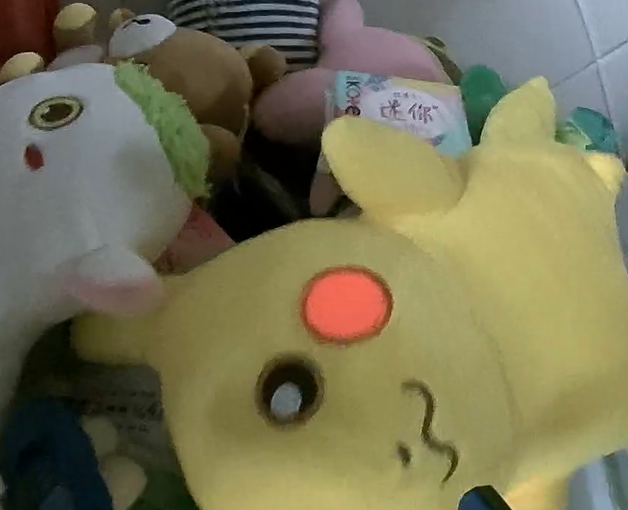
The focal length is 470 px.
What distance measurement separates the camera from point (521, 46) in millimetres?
604

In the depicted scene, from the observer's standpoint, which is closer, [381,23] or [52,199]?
[52,199]

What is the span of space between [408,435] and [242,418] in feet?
0.16

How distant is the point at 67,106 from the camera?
150mm

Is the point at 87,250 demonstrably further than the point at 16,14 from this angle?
No

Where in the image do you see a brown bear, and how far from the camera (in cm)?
[185,65], 27.5 cm

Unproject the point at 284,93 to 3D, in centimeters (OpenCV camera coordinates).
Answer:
(-1.8, -11.5, 31.8)

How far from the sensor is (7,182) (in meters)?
0.14

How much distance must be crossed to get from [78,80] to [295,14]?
273 millimetres

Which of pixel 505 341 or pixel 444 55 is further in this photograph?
pixel 444 55

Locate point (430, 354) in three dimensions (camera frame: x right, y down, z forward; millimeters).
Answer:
(35, 28, 133)

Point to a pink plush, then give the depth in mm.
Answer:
(368, 59), 367 mm

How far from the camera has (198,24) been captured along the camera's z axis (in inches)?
14.23

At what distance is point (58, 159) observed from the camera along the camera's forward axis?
0.14m

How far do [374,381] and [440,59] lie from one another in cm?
38.3

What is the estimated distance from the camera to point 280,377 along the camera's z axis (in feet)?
0.43

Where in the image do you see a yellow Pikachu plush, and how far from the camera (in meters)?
(413, 370), 0.131 meters

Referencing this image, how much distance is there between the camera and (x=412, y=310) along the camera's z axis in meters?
0.14

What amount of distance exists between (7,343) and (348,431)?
12.4 cm

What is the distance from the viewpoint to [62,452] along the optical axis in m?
0.14
